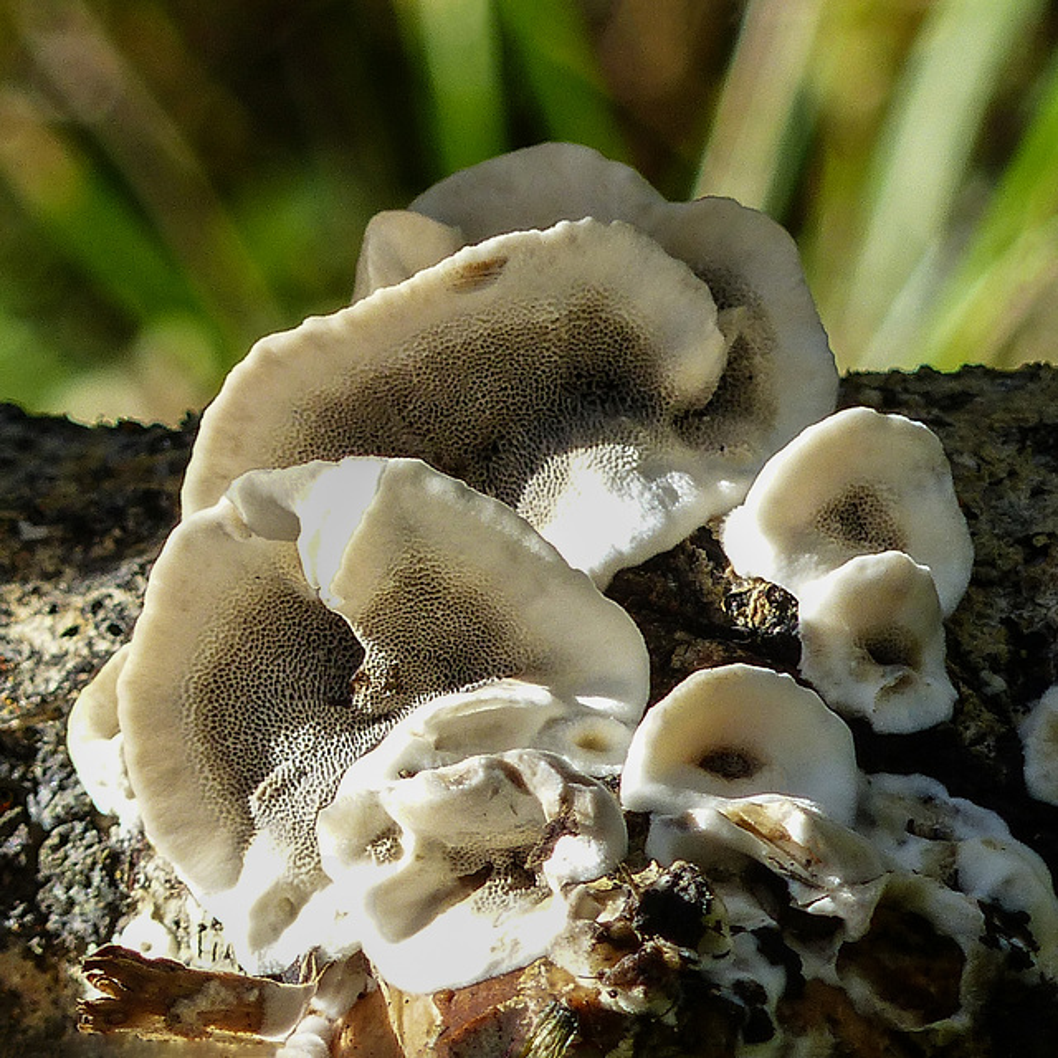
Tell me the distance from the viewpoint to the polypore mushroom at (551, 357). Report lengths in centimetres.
12.2
